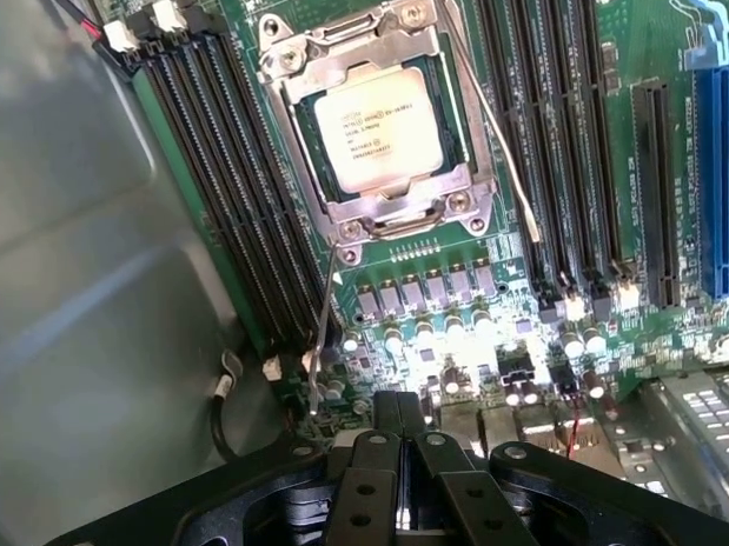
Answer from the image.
Would you say the point at (28, 113) lies more than 20 cm from where the camera is? True or false?
Answer:
false
What distance is there between the point at (585, 373) and the point at (637, 81), in cm?
Answer:
12.7
The point at (51, 248) and the point at (637, 81): which one is nearer to the camera?
Answer:
point at (51, 248)
distance from camera to the point at (329, 135), in cm?
Answer:
17.9
Which of the two, the point at (605, 485) or the point at (585, 373), is further from the camera?
Answer:
point at (585, 373)
Can you tell if the point at (605, 434) is more than 10 cm away from the camera? True or false?
Answer:
true
